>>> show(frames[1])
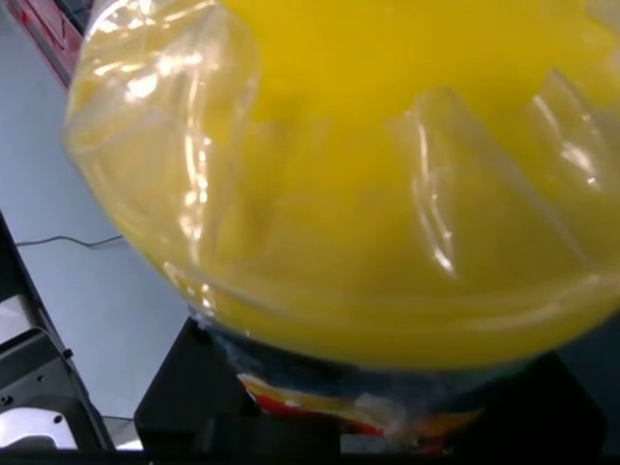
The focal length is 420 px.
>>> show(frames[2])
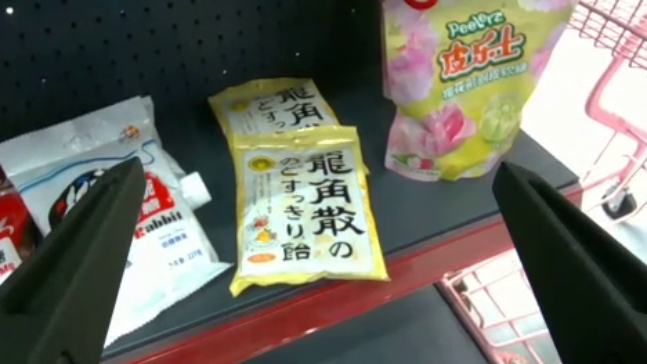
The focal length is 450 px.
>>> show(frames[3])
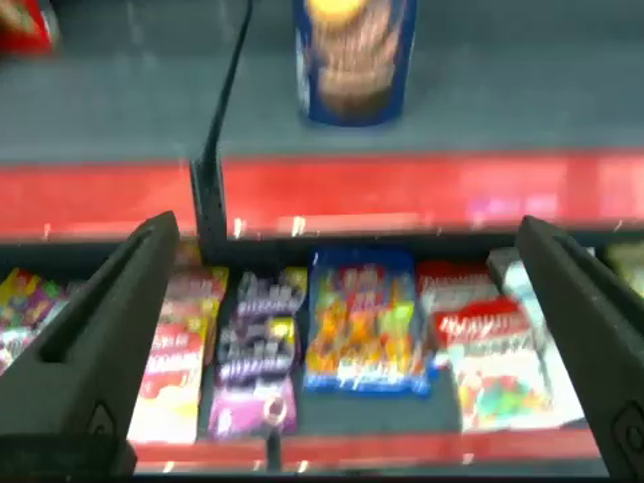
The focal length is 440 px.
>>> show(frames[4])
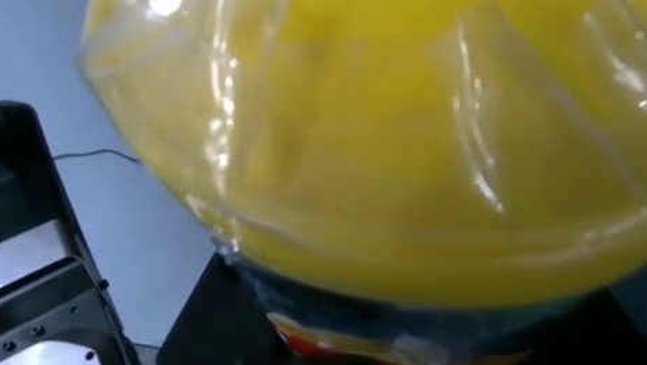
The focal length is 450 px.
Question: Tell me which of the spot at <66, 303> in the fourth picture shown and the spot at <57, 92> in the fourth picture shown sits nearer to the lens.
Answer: the spot at <66, 303> in the fourth picture shown

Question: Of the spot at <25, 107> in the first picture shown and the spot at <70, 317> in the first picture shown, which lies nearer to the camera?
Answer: the spot at <70, 317> in the first picture shown

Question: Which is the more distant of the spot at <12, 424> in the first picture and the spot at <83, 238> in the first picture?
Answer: the spot at <83, 238> in the first picture

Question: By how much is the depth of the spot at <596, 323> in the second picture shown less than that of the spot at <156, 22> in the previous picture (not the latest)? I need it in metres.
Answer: 0.30 m

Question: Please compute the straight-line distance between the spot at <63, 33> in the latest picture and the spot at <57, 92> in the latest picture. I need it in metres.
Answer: 0.31 m

